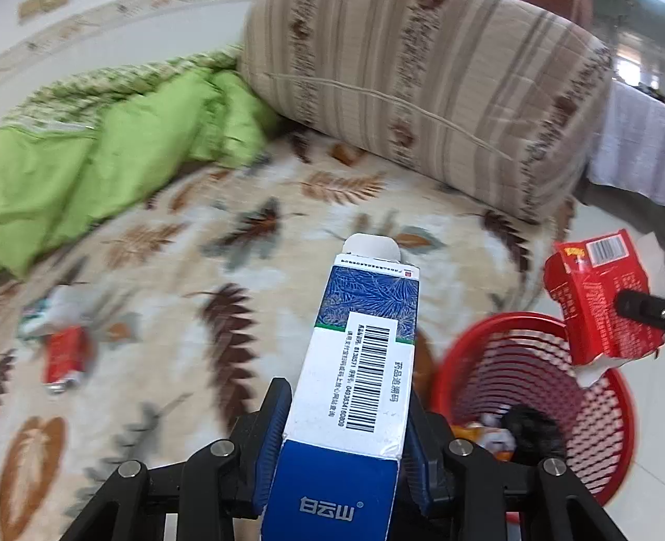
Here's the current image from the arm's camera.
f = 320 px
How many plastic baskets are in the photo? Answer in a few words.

One basket

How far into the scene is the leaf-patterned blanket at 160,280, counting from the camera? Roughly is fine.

38 cm.

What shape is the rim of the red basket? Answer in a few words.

Round

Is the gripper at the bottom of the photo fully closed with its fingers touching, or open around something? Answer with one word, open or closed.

Open

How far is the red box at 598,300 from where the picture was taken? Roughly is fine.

14 cm.

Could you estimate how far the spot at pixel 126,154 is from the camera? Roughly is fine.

57 cm.

